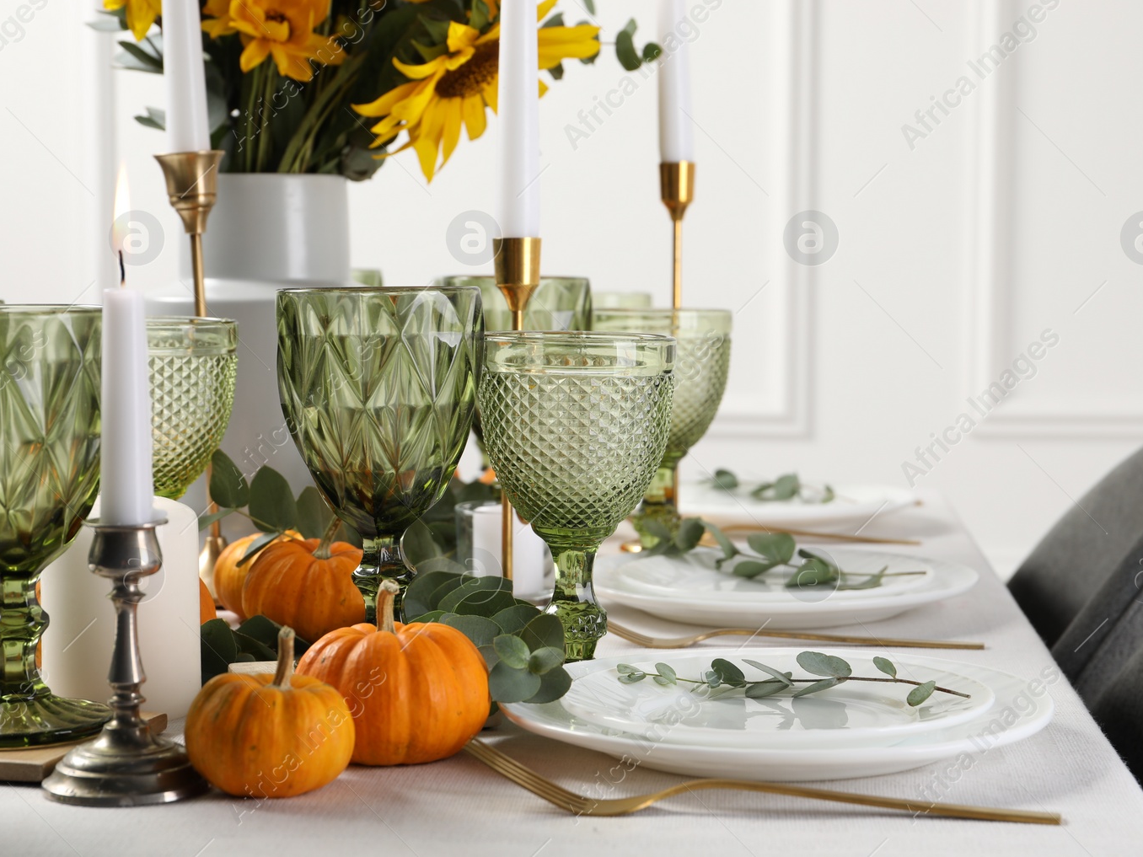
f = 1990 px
### Roughly how far is the brass candlestick at pixel (x=193, y=214) from the stacked white plate at pixel (x=791, y=721) in the actual scene? I need it in centimeters. No need to be exact.
49

### Depth reading at the stacked white plate at pixel (x=791, y=721)? I need it in centimeters. No need to be exact.
86

### What's the distance to the white plate at pixel (x=807, y=757) from the camera position? I need it in centimeters. No need to be exact.
79

### depth check: the lit white candle at pixel (x=124, y=398) beyond the brass candlestick at pixel (x=193, y=214)? Yes or no?
no

### How far from the camera would you say the eucalyptus sprig at pixel (x=782, y=681) is? I need it in centimeters. No need to be exact.
89

### Let me check the distance from the gold fork at pixel (x=688, y=787) to pixel (x=380, y=451). I need it in centimeters. No need to be exact.
23

### i need the depth for the gold fork at pixel (x=688, y=787)
I need it in centimeters. No need to be exact.
80

